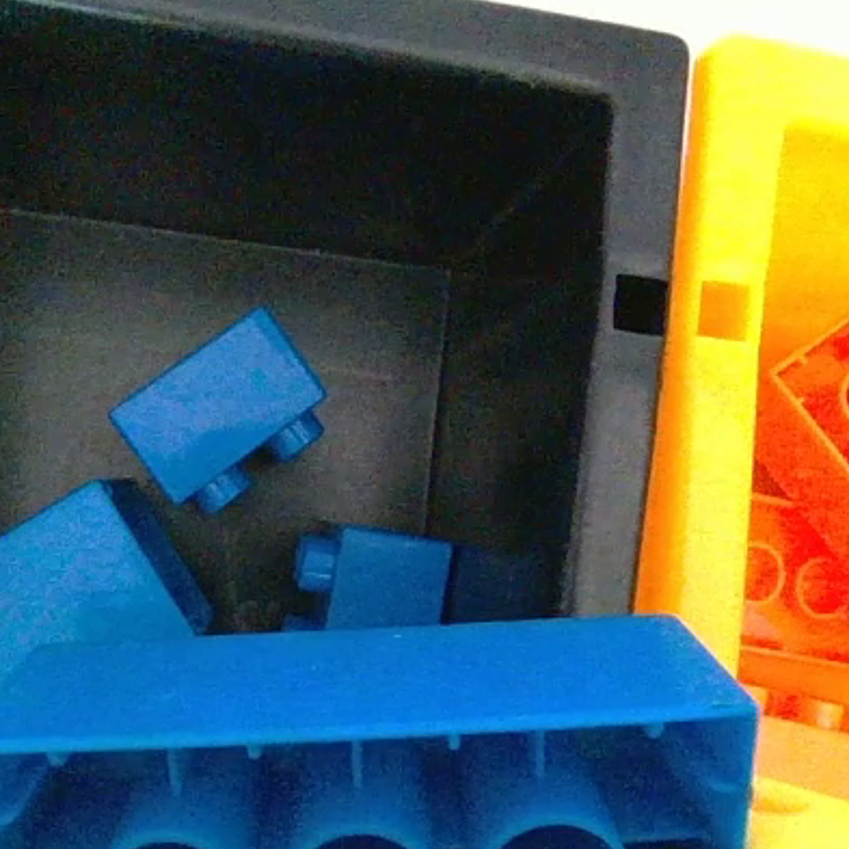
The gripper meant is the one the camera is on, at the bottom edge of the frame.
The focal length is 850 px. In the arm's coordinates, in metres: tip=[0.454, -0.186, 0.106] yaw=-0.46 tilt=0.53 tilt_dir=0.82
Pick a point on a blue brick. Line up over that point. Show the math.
Blue brick: at (361, 813)
Going straight down, the gripper lands at: (366, 812)
Offset right in the image ~ -0.004 m
Offset up in the image ~ 0.009 m
Image right, in the arm's axes = (cos(yaw), sin(yaw)) = (cos(-0.46), sin(-0.46)) = (0.896, -0.444)
Image up, in the arm's axes = (-sin(yaw), cos(yaw)) = (0.444, 0.896)
Move = offset right * image right + offset up * image up = -0.004 * (0.896, -0.444) + 0.009 * (0.444, 0.896) = (0.000, 0.010) m
New position = tip + move = (0.454, -0.186) + (0.000, 0.010) = (0.454, -0.176) m
Distance to move = sqrt(0.000**2 + 0.010**2) = 0.010 m
Already lined up (within 0.02 m)? 0.010 < 0.02, so yes
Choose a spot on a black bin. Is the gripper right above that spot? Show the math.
Black bin: at (631, 189)
Going straight down, the gripper lands at: (366, 812)
Offset right in the image ~ 0.033 m
Offset up in the image ~ 0.072 m
Image right, in the arm's axes = (cos(yaw), sin(yaw)) = (cos(-0.46), sin(-0.46)) = (0.896, -0.444)
Image up, in the arm's axes = (-sin(yaw), cos(yaw)) = (0.444, 0.896)
Move = offset right * image right + offset up * image up = 0.033 * (0.896, -0.444) + 0.072 * (0.444, 0.896) = (0.062, 0.050) m
New position = tip + move = (0.454, -0.186) + (0.062, 0.050) = (0.516, -0.136) m
Distance to move = sqrt(0.062**2 + 0.050**2) = 0.080 m
Lined up (within 0.02 m)? 0.080 >= 0.02, so no
